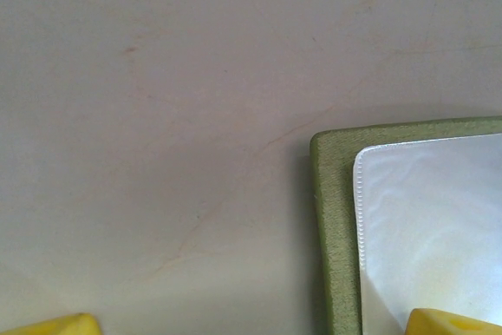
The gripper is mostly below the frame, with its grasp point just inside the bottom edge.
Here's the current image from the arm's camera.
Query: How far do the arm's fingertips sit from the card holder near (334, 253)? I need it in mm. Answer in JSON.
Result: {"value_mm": 32}
